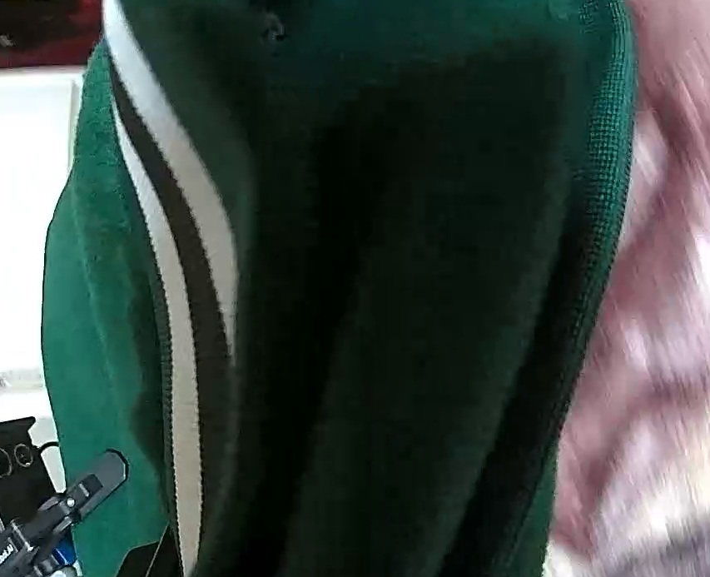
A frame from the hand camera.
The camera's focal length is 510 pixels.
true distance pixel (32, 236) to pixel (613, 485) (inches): 67.0
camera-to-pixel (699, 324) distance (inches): 6.7
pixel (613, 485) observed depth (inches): 7.8
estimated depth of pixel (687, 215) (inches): 6.9
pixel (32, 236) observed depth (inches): 56.1
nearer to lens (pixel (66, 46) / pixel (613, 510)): pixel (613, 510)
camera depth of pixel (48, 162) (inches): 56.7
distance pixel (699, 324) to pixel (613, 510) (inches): 3.6
